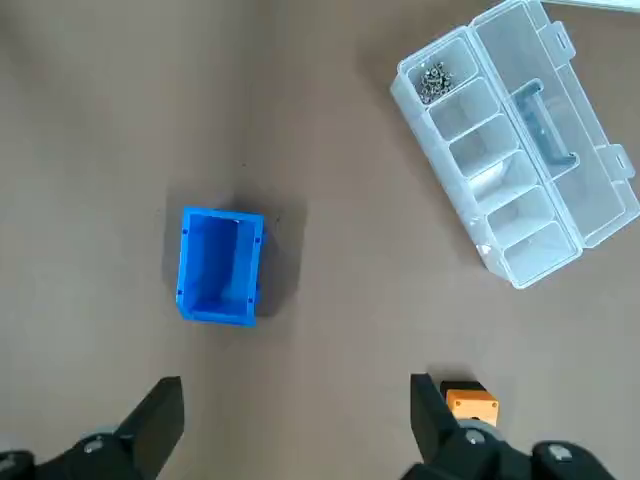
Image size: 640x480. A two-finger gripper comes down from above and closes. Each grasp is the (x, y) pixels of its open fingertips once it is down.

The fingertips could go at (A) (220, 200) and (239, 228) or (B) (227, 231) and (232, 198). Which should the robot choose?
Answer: B

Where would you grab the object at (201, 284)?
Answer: [[168, 284], [211, 269]]

